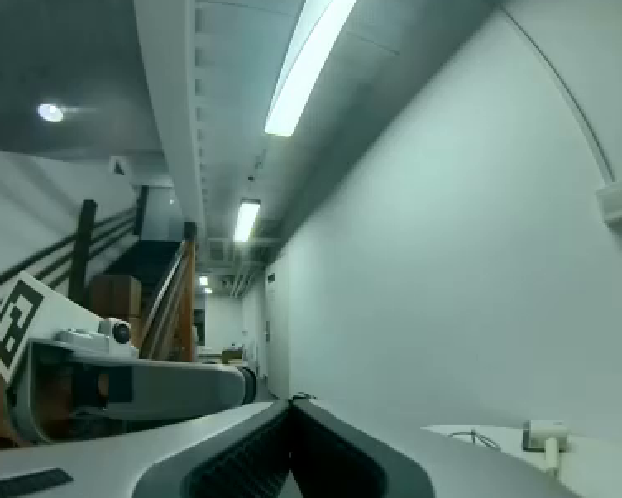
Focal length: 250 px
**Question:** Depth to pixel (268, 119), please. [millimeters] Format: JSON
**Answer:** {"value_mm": 1280}

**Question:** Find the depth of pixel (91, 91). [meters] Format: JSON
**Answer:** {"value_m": 1.557}

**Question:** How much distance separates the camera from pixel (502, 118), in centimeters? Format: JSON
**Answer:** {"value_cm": 71.7}

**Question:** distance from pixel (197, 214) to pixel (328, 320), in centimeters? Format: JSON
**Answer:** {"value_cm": 175.6}

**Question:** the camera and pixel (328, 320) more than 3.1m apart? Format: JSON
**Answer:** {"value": false}

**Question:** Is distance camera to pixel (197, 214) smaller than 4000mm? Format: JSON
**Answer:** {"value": true}

